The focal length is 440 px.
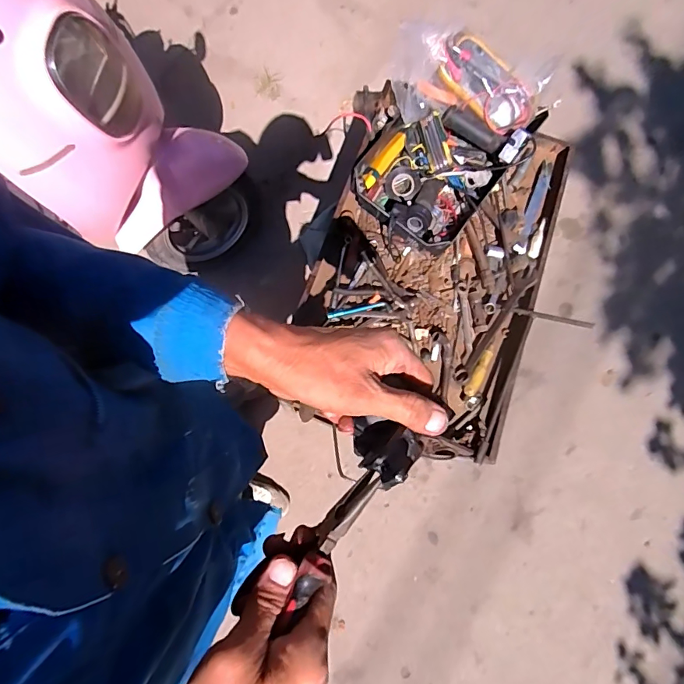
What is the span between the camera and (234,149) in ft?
3.928

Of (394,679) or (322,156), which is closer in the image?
(394,679)

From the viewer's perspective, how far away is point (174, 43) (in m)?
1.552

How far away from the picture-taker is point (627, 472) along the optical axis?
137.0cm

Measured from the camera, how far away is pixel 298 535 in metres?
0.316

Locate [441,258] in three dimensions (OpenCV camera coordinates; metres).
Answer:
(0.185, -0.156, 0.817)

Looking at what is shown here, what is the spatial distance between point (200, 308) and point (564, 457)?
1379 millimetres

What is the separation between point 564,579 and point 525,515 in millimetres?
206

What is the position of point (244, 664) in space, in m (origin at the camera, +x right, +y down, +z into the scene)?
(-0.054, 0.178, 0.242)

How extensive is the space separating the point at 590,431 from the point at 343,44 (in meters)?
1.613

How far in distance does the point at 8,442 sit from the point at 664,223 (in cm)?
189.6

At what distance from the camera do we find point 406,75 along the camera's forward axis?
737mm

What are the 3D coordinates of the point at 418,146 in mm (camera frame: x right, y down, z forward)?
(136, -346, 777)

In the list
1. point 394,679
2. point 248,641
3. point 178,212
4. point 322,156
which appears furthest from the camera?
point 322,156

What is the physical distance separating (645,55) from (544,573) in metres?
1.869

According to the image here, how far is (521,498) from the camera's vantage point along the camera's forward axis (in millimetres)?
1350

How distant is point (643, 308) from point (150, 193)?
5.074 feet

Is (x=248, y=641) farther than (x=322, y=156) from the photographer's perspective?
No

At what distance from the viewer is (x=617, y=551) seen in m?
1.325

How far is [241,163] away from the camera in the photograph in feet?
3.937

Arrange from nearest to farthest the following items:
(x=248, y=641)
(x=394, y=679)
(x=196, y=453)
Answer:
(x=248, y=641) < (x=196, y=453) < (x=394, y=679)

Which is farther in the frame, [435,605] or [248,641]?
[435,605]

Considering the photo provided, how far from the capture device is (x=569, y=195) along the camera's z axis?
153.0 cm
